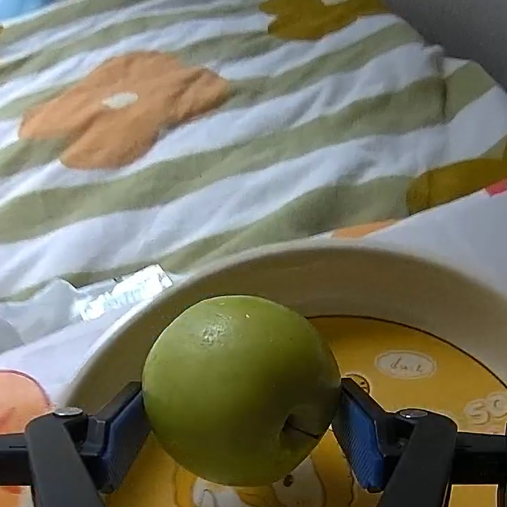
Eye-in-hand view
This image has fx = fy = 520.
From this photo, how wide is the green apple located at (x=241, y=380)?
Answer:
4.9 cm.
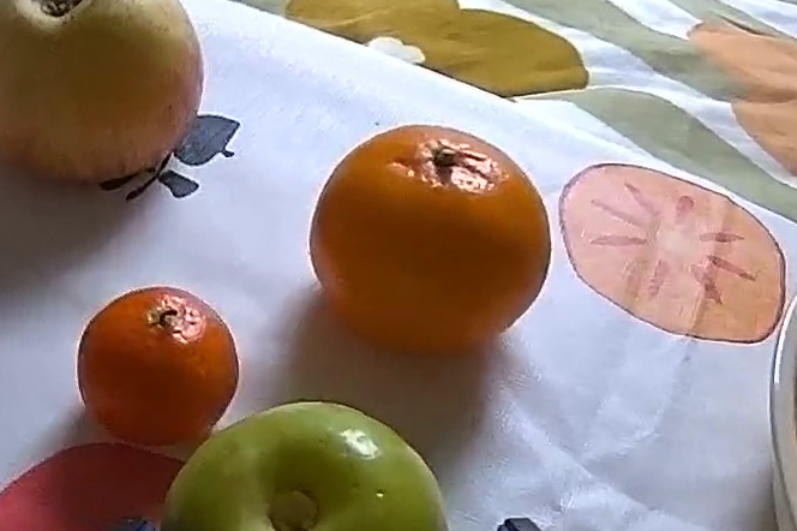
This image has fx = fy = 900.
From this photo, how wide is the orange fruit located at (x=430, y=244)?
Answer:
6.0 cm.
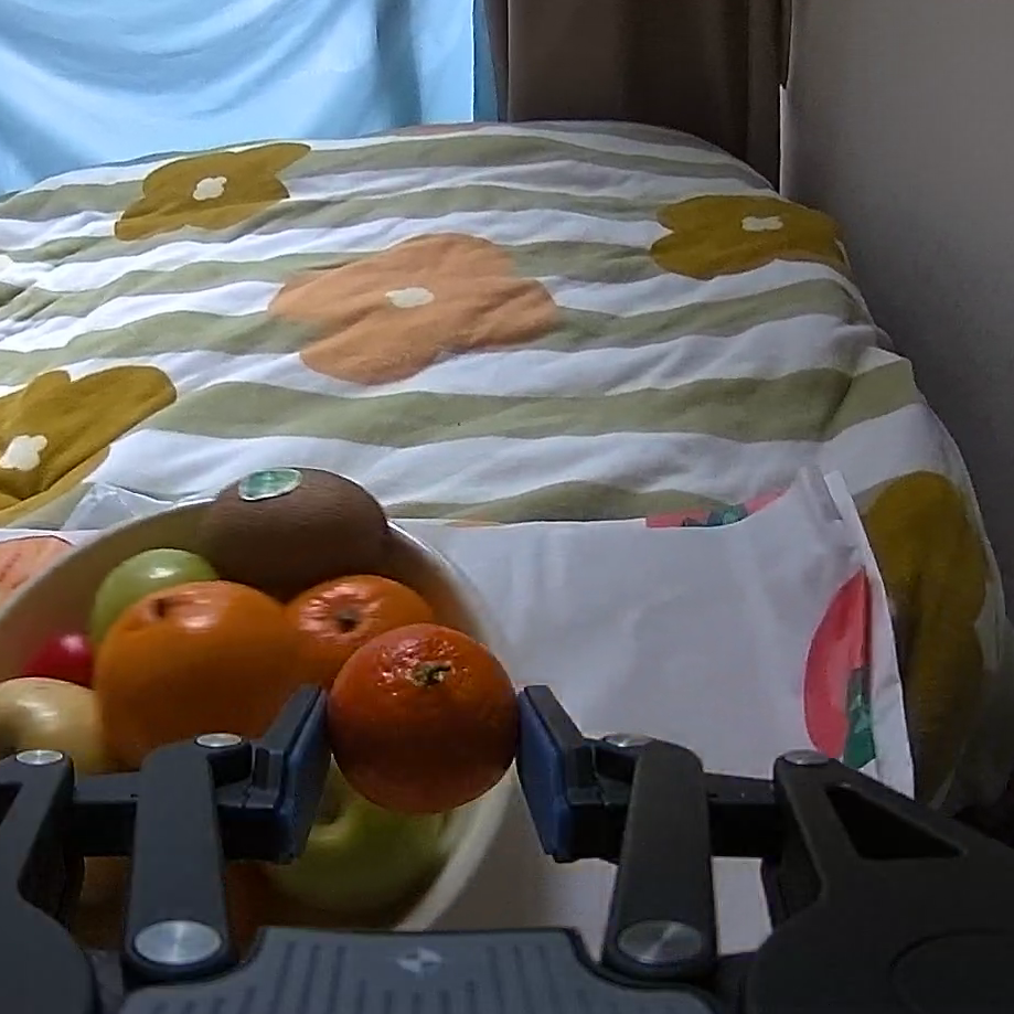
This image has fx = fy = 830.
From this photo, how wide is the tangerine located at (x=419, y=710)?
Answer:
3.1 cm.
